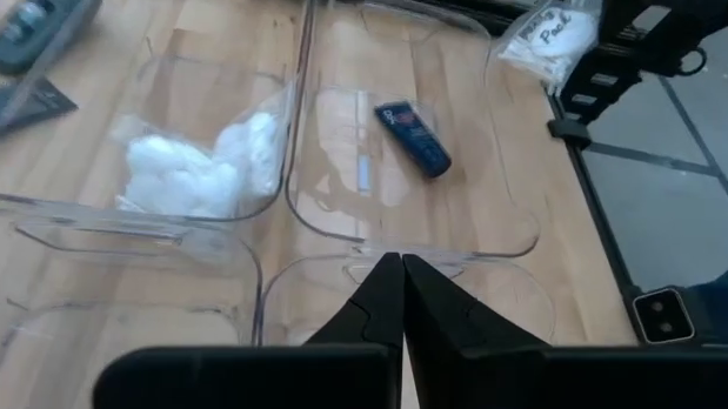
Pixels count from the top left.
From the lens, the spot at pixel (67, 165) is about 30.9 centimetres away.
The direct distance between the spot at pixel (380, 188) and the spot at pixel (419, 14) works out to 31.0 centimetres.
From the viewpoint, the spot at pixel (481, 55) is farther than the spot at pixel (380, 188) by approximately 16.0 centimetres.
Measured from the camera, the closer of the spot at pixel (233, 129) and the spot at pixel (392, 105) is the spot at pixel (233, 129).
The nearer to the camera, of the spot at pixel (465, 158) and the spot at pixel (419, 14), is the spot at pixel (465, 158).
Going straight from the spot at pixel (481, 55) to the spot at pixel (67, 165) covers 49.5 centimetres.
